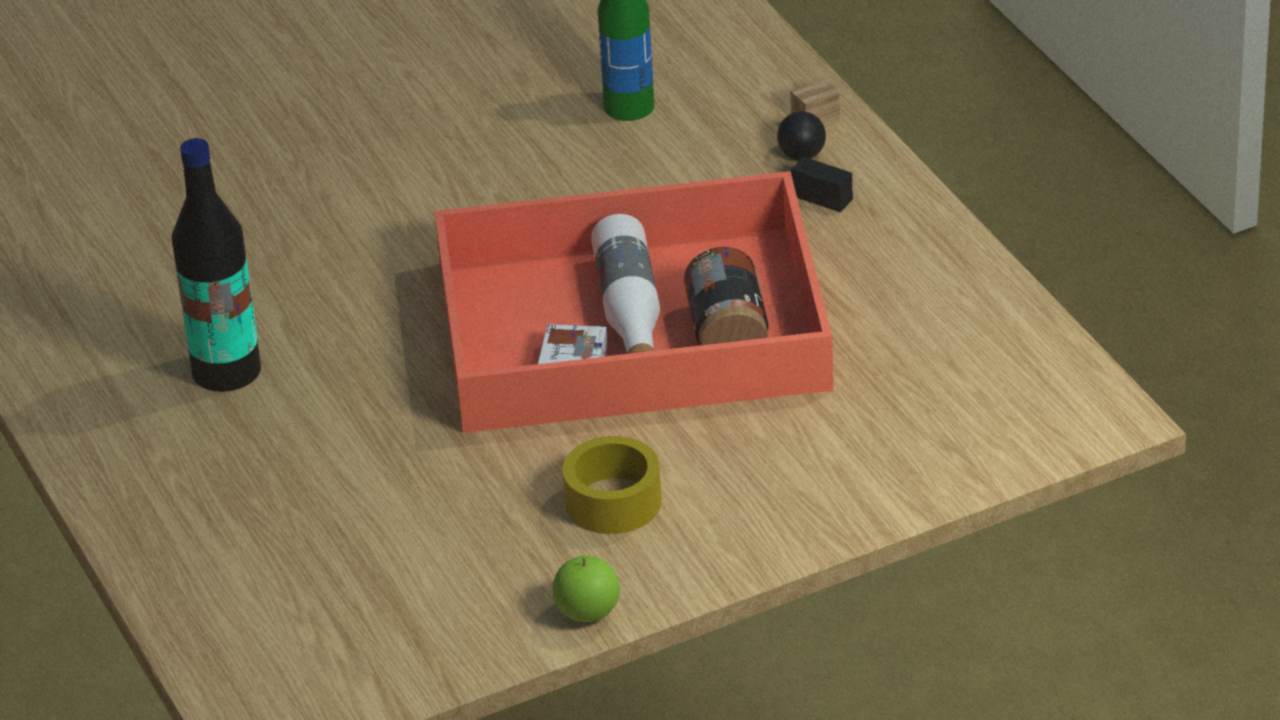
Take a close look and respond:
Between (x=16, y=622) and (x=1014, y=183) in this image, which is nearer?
(x=16, y=622)

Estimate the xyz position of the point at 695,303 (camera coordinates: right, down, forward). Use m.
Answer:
(0.060, -0.061, 4.382)

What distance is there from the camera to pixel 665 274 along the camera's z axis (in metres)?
4.52

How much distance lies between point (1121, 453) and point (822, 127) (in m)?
0.62

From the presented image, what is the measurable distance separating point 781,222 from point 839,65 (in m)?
1.80

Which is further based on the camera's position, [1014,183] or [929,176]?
[1014,183]

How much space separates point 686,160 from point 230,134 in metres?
0.54

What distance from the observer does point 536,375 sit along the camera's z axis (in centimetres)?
429.0

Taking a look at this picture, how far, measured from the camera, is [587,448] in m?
4.22

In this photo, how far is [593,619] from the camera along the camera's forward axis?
406.5 cm

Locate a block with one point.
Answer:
(818, 101)

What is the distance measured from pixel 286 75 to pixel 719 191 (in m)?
0.63

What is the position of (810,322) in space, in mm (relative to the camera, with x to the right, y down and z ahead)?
(186, -41, 4421)

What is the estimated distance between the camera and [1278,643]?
17.292 ft

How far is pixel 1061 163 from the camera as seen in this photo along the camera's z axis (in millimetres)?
6109

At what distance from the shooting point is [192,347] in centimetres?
438.0

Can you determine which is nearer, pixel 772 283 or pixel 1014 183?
pixel 772 283

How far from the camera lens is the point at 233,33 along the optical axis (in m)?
4.94
